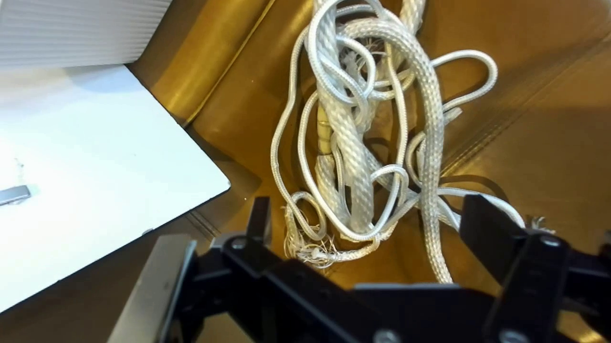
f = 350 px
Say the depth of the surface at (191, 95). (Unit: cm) about 35.9 centimeters
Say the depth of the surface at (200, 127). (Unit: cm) about 36.9 centimeters
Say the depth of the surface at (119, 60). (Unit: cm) about 34.5 centimeters
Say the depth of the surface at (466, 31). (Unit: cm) about 29.3 centimeters
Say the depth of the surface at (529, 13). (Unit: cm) about 28.1 centimeters
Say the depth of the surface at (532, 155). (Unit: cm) about 30.0 centimeters
